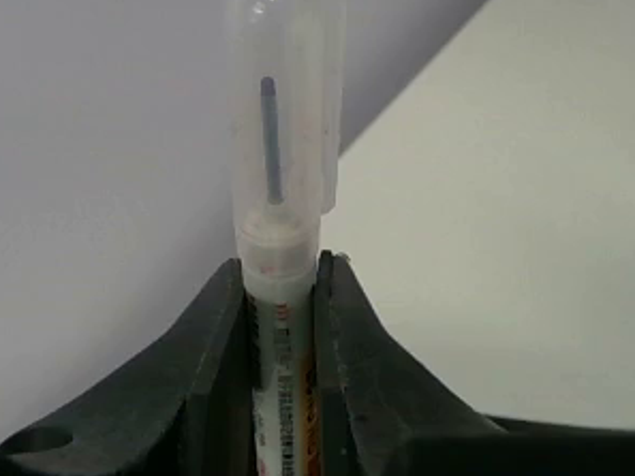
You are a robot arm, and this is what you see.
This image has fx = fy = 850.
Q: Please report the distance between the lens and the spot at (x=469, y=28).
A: About 15.8 inches
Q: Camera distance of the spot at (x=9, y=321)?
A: About 14.7 inches
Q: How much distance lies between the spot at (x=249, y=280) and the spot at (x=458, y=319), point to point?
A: About 7.5 inches
